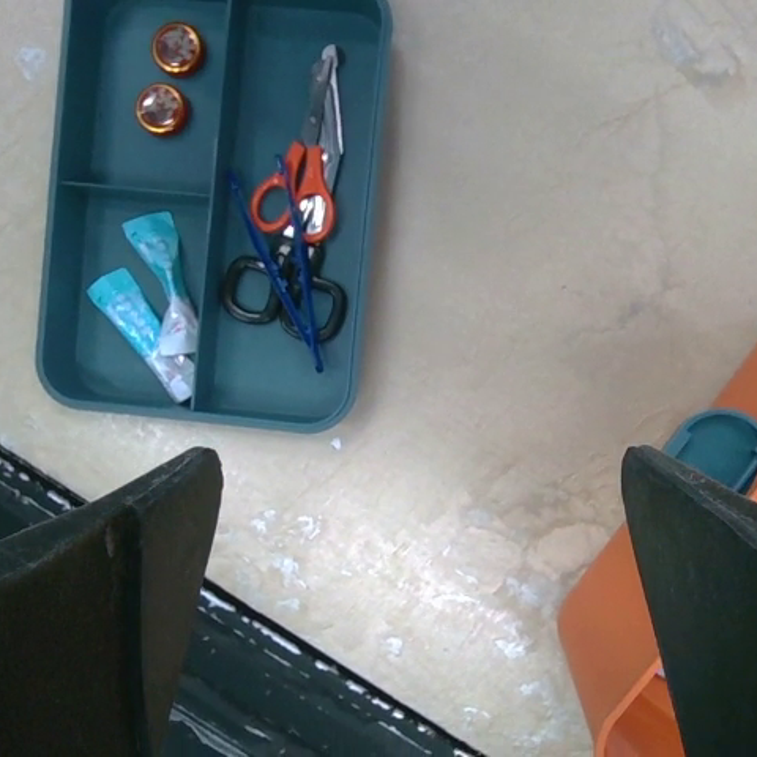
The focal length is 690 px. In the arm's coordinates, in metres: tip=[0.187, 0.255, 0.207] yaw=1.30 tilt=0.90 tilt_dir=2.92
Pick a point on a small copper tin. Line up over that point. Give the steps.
Small copper tin: at (175, 46)
Spot straight below the gripper: (449, 422)
Error right in the image ~ -0.135 m
Error up in the image ~ 0.188 m
Image right, in the arm's axes = (cos(yaw), sin(yaw)) = (cos(1.30), sin(1.30)) = (0.267, 0.964)
Image up, in the arm's axes = (-sin(yaw), cos(yaw)) = (-0.964, 0.267)
Move = error right * image right + error up * image up = -0.135 * (0.267, 0.964) + 0.188 * (-0.964, 0.267) = (-0.217, -0.080) m
Goal = tip + move = (0.187, 0.255) + (-0.217, -0.080) = (-0.030, 0.175) m
Distance to move = sqrt((-0.217)**2 + (-0.080)**2) = 0.231 m
Lined up before the move (within 0.02 m)? 0.231 >= 0.02, so no
